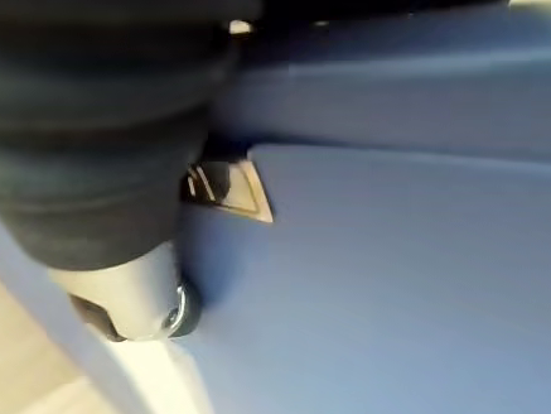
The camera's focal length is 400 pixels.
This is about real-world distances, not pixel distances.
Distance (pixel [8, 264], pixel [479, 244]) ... 218mm
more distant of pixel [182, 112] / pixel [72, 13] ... Pixel [182, 112]
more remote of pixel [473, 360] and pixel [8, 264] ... Pixel [8, 264]
